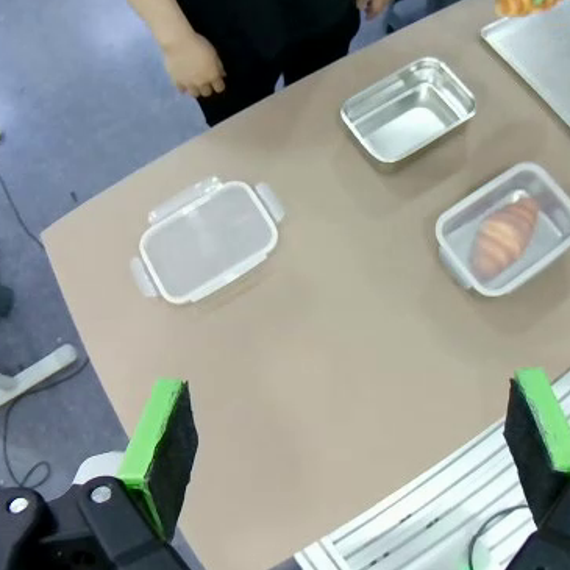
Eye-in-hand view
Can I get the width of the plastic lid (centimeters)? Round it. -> 21 centimetres
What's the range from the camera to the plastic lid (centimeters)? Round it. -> 79 centimetres
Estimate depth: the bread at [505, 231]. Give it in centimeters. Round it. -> 76 centimetres
